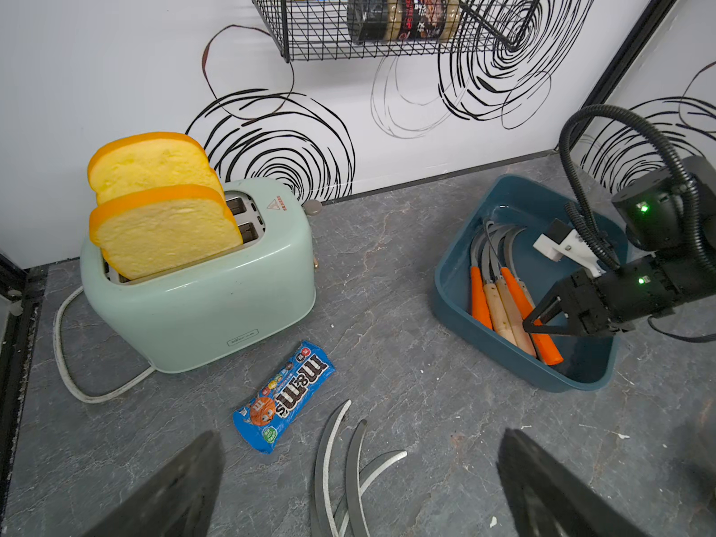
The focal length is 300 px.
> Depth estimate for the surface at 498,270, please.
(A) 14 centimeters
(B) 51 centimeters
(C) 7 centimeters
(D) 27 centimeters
(B)
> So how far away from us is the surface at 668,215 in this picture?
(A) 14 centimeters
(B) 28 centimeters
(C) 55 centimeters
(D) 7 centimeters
(B)
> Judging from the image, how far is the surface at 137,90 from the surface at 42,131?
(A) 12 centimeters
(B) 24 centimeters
(A)
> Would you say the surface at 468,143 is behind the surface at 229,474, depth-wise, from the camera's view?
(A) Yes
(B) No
(A)
